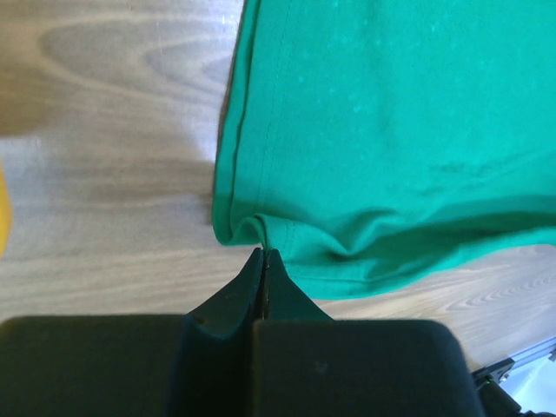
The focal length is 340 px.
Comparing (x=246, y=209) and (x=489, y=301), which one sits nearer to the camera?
(x=246, y=209)

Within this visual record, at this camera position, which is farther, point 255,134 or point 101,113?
point 255,134

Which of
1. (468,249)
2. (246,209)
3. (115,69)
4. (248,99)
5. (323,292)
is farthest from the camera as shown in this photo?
(468,249)

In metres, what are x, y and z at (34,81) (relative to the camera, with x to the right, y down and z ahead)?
(-0.087, -0.047, 0.118)

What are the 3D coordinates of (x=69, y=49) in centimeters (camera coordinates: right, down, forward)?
(-7.4, -5.8, 11.8)

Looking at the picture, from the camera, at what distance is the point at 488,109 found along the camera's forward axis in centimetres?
23.3

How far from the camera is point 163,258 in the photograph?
180mm

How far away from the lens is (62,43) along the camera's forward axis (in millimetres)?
116

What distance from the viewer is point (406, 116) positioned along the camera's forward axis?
0.203 meters

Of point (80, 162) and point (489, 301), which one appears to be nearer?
point (80, 162)

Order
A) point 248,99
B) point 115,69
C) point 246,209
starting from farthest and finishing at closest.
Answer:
point 246,209 → point 248,99 → point 115,69

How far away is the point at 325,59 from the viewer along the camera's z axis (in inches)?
6.37

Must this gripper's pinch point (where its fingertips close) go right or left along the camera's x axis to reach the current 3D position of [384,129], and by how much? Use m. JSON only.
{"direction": "right", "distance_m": 0.067}

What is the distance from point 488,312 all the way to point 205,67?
1.577 ft

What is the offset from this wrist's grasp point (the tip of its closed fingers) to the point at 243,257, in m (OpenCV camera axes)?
(-0.016, 0.010, 0.056)

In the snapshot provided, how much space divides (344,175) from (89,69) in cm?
14.1

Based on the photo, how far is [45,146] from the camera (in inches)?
5.11

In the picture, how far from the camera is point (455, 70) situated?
20.3 cm

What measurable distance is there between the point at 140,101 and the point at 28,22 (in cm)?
4.1

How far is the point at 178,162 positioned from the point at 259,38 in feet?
0.213

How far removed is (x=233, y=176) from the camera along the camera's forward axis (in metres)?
0.173

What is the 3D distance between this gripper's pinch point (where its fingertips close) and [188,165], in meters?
0.055

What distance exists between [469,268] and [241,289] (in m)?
0.337

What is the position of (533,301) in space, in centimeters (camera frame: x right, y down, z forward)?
(39.3, 13.6, 52.1)

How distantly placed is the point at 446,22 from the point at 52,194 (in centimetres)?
21.1

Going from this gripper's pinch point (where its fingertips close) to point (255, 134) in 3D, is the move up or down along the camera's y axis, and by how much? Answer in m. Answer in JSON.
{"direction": "up", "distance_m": 0.055}

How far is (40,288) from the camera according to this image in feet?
0.518
